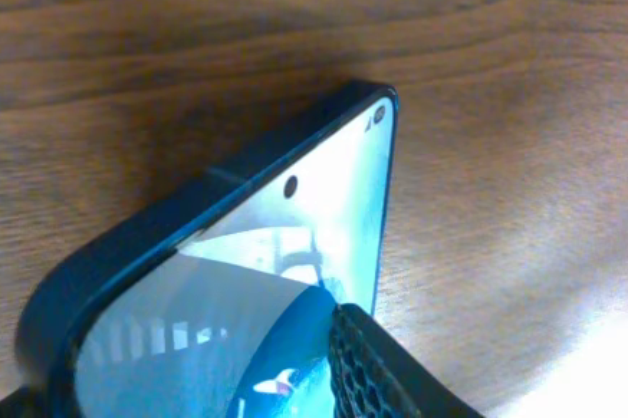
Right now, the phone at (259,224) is 3.0 cm from the gripper tips.
